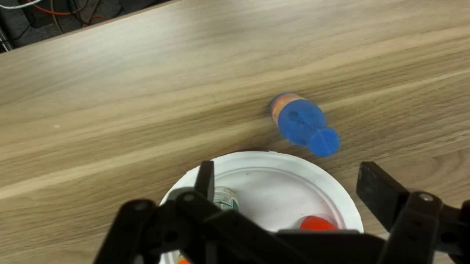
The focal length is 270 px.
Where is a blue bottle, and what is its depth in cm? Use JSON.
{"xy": [299, 119], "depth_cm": 17.8}
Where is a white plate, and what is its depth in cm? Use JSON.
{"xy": [286, 191], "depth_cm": 27.8}
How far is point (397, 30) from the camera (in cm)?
23.8
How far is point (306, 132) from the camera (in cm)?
16.2
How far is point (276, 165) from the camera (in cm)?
25.1
